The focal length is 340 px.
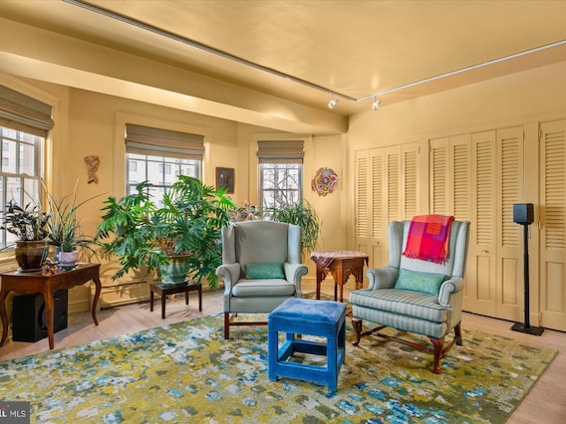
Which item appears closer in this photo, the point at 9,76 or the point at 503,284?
the point at 9,76

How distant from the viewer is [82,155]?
4.08m

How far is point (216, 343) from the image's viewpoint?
304 centimetres

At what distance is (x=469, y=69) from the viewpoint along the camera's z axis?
3564 millimetres

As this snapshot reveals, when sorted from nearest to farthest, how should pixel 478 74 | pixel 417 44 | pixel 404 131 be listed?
pixel 417 44 < pixel 478 74 < pixel 404 131

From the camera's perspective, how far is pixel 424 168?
4.42 m

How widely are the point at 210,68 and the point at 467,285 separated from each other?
382cm

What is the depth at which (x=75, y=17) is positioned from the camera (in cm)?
260

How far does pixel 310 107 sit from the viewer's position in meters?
4.90

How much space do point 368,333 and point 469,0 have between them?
2.71 metres

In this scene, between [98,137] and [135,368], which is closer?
[135,368]

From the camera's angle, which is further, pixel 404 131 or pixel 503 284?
pixel 404 131

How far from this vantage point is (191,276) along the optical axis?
491 cm

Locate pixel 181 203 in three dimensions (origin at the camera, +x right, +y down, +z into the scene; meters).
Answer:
(-1.23, -0.10, 4.17)

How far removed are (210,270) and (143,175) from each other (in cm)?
164

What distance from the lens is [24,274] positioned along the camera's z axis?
2.91m

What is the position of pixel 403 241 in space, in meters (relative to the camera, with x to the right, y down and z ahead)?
(1.17, 0.29, 3.36)

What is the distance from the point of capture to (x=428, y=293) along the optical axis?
2908mm

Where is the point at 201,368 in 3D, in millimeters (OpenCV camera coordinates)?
(-609, 1174, 2565)

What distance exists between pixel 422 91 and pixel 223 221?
293 centimetres

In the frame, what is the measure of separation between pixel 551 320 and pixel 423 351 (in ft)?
5.51

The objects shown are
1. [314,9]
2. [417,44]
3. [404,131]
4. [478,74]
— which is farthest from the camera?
[404,131]

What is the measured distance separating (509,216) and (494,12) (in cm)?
214
